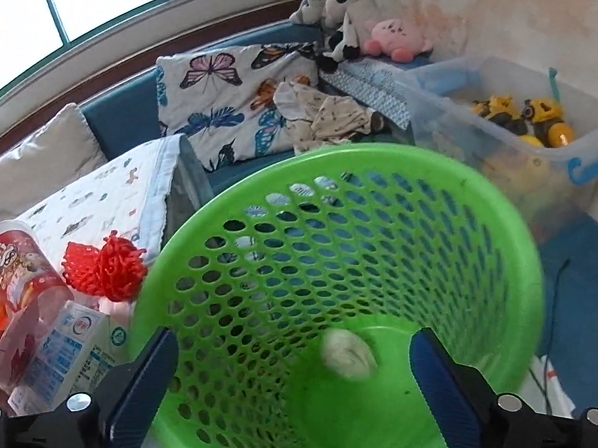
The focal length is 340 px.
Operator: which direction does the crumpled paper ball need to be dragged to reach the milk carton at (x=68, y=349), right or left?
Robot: left
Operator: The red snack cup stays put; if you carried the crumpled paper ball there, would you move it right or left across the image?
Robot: left
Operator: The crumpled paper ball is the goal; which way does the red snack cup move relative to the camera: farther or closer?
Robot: farther
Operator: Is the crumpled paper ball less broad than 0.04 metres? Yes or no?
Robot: no
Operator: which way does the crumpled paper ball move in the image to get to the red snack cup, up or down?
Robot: up
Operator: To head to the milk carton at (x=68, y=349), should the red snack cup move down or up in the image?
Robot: down
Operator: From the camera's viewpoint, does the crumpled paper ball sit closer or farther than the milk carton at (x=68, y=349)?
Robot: farther
